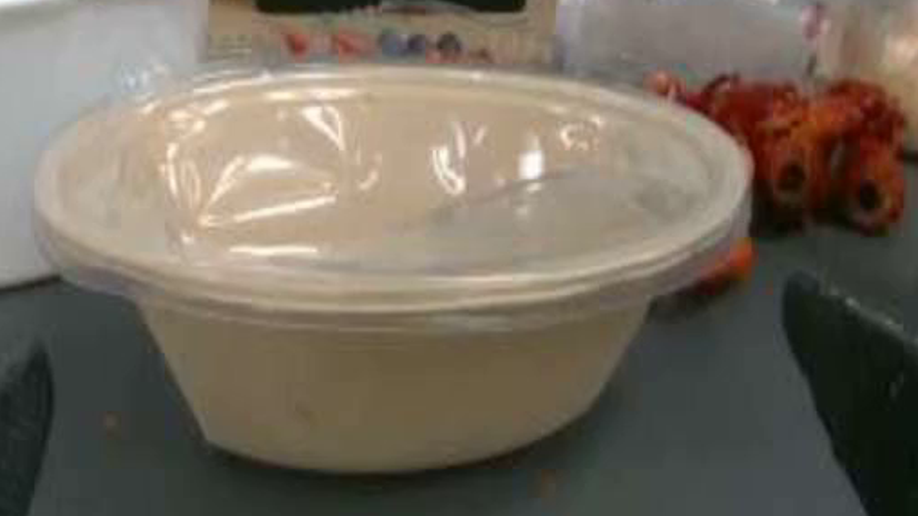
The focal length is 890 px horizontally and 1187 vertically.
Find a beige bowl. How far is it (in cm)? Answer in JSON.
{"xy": [377, 281], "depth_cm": 19.5}
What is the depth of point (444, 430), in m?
0.237
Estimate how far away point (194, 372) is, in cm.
23.6
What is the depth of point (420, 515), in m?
0.246
